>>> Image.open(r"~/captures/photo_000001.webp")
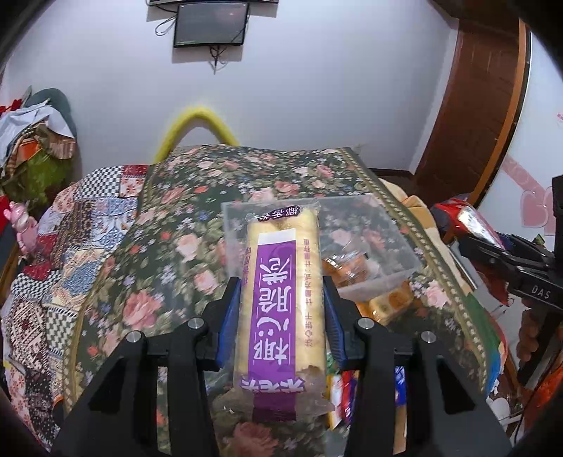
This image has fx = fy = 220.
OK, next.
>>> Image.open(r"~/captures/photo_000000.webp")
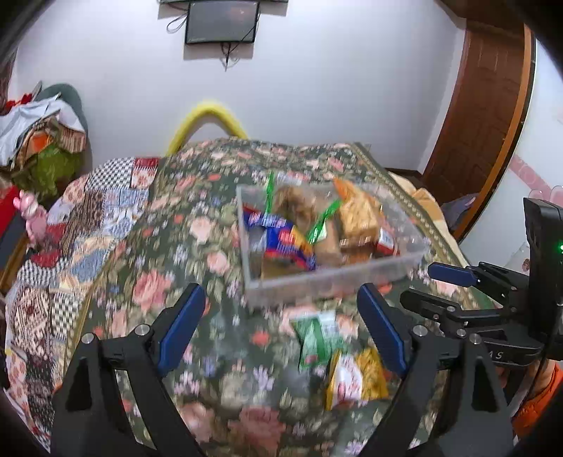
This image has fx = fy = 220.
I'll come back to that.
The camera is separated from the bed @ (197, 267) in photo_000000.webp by 0.3 m.
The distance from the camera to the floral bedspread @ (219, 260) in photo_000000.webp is 0.3 m.
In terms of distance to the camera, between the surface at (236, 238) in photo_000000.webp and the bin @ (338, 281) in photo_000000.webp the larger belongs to the surface at (236, 238) in photo_000000.webp.
